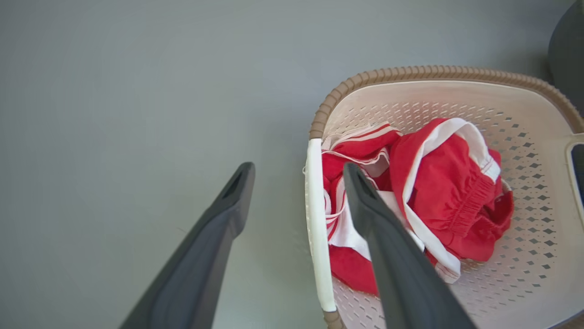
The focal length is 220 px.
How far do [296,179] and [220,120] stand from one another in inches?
4.97

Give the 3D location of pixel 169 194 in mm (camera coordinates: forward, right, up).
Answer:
(267, -148, -46)

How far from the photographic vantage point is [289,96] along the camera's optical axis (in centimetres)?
31.1

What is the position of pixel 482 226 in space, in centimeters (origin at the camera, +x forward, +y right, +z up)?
(24.2, 21.6, -7.9)

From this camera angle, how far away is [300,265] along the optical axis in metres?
0.275

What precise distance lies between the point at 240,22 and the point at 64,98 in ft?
0.828

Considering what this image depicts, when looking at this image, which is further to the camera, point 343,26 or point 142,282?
point 343,26

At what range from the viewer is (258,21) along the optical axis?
0.324 m

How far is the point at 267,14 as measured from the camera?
12.93 inches

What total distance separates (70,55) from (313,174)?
368 millimetres

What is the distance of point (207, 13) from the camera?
315 millimetres

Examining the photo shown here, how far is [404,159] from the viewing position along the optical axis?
212mm

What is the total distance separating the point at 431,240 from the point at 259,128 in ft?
0.777

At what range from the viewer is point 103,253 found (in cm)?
24.6

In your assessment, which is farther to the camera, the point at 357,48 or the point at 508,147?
the point at 357,48

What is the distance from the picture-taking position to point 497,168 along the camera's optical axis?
0.665 ft

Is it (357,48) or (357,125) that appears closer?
(357,125)

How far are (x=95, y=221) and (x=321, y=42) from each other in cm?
37.9

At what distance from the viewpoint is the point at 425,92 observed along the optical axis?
0.213m

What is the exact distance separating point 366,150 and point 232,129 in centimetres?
16.9

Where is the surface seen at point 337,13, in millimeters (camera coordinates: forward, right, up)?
(346, 73, 226)
